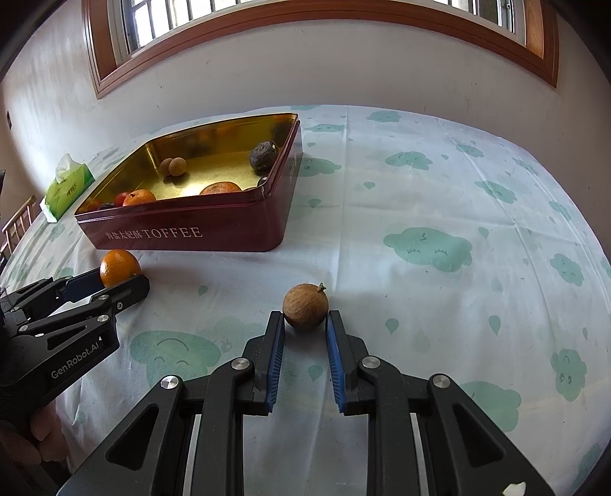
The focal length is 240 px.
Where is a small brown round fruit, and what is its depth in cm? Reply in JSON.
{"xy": [306, 303], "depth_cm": 11.5}
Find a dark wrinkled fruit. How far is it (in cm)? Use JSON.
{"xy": [262, 157], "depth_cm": 23.2}
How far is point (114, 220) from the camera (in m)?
0.154
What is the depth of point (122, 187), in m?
0.235
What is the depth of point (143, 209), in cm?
14.4
